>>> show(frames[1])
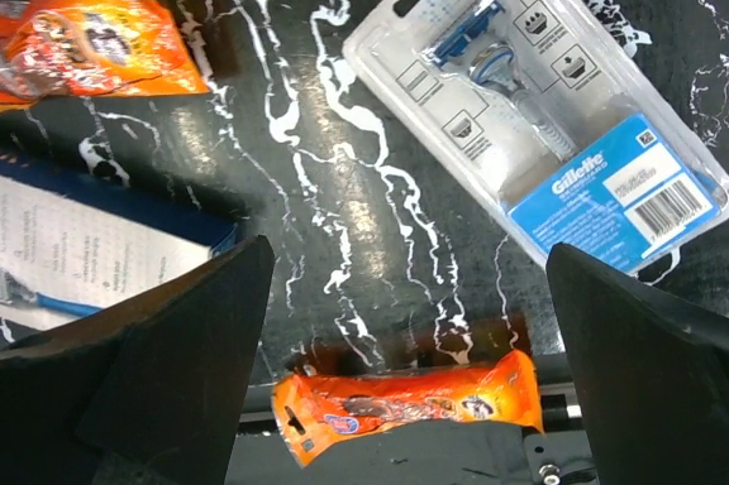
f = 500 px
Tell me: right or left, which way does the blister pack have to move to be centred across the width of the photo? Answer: left
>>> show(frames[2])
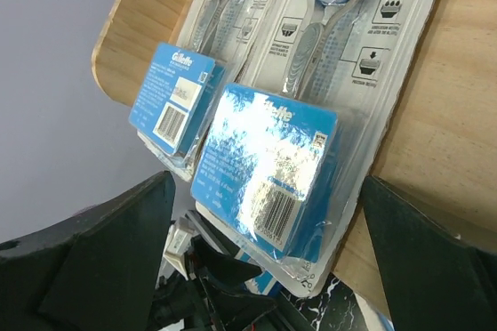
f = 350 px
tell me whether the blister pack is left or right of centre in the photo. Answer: right
